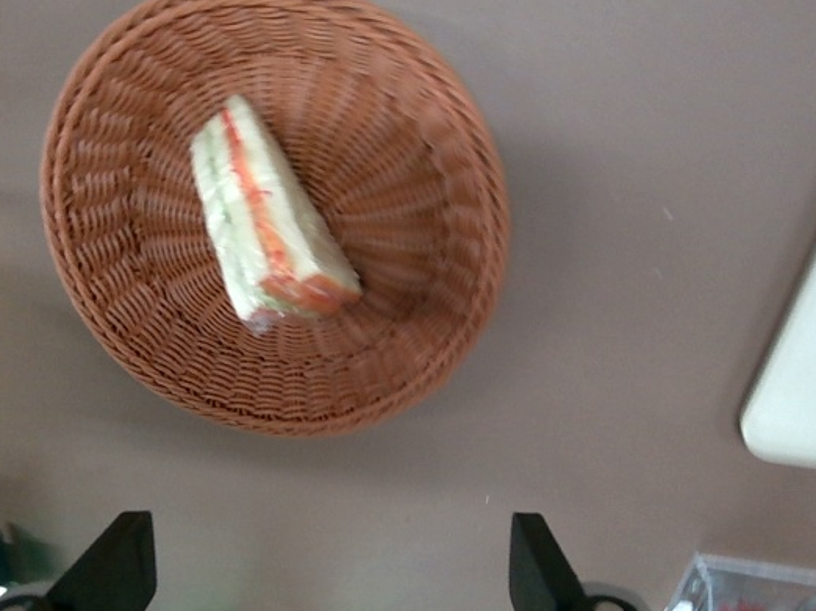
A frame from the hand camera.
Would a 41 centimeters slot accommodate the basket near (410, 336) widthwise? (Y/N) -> Y
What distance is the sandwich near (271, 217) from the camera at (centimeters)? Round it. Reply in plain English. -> The depth of the sandwich near (271, 217) is 33 centimeters.
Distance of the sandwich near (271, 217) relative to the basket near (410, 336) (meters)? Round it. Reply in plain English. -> Going straight from the basket near (410, 336) to the sandwich near (271, 217) covers 0.15 meters.
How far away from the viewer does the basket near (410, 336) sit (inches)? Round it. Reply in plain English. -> From the lens, the basket near (410, 336) is about 17 inches away.
